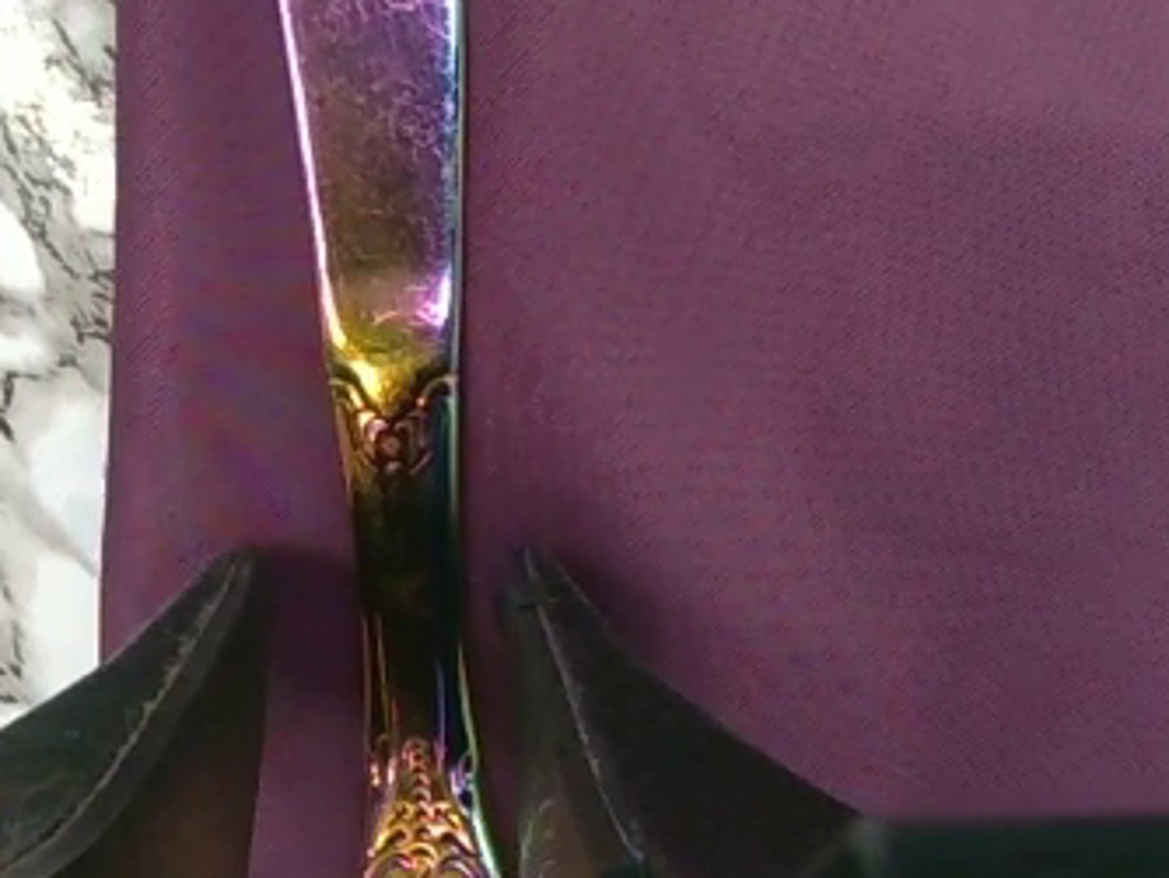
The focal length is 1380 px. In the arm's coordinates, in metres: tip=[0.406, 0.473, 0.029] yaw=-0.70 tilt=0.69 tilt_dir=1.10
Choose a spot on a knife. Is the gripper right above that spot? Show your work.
Knife: pixel (379, 82)
Going straight down, the gripper lands at: (384, 584)
Error right in the image ≈ 0.001 m
Error up in the image ≈ 0.053 m
Image right, in the arm's axes = (cos(yaw), sin(yaw)) = (cos(-0.70), sin(-0.70)) = (0.765, -0.644)
Image up, in the arm's axes = (-sin(yaw), cos(yaw)) = (0.644, 0.765)
Move = error right × image right + error up × image up = 0.001 × (0.765, -0.644) + 0.053 × (0.644, 0.765) = (0.035, 0.040) m
Target = tip + move = (0.406, 0.473) + (0.035, 0.040) = (0.441, 0.513) m
Length of the move = √(0.035² + 0.040²) = 0.053 m
Lined up (within 0.02 m)? 0.053 ≥ 0.02, so no
